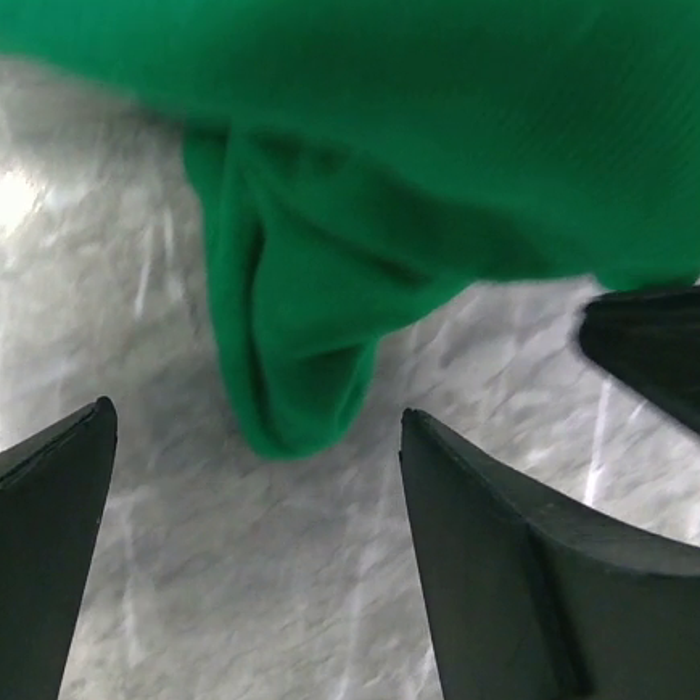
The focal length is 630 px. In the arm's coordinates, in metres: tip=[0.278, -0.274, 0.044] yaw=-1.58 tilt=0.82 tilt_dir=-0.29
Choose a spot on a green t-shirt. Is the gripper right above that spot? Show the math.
Green t-shirt: pixel (300, 325)
Going straight down, the gripper lands at: (241, 407)
Offset right in the picture ≈ 0.010 m
Offset up in the picture ≈ 0.022 m
Picture right, in the arm's axes = (cos(yaw), sin(yaw)) = (cos(-1.58), sin(-1.58)) = (-0.009, -1.000)
Picture up, in the arm's axes = (-sin(yaw), cos(yaw)) = (1.000, -0.009)
Move = offset right × picture right + offset up × picture up = 0.010 × (-0.009, -1.000) + 0.022 × (1.000, -0.009) = (0.022, -0.010) m
New position = tip + move = (0.278, -0.274) + (0.022, -0.010) = (0.300, -0.284) m
Length of the move = √(0.022² + (-0.010)²) = 0.024 m
Lined up (within 0.02 m)? 0.024 ≥ 0.02, so no
